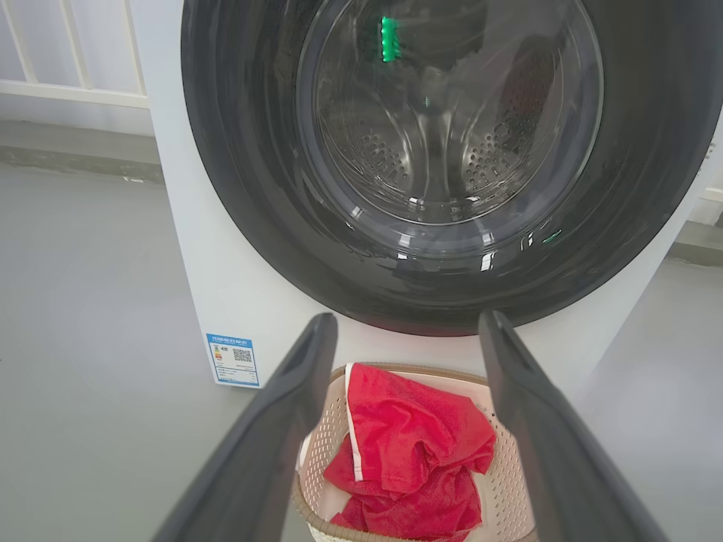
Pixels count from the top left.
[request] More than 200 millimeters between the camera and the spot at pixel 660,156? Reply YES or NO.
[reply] YES.
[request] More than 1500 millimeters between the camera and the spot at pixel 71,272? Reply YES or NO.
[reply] NO.
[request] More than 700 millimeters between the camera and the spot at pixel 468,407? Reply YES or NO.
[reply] NO.
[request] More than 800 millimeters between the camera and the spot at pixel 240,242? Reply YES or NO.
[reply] NO.
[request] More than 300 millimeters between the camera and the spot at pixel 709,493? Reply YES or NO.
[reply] YES.
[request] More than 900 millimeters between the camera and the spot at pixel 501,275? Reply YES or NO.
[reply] NO.
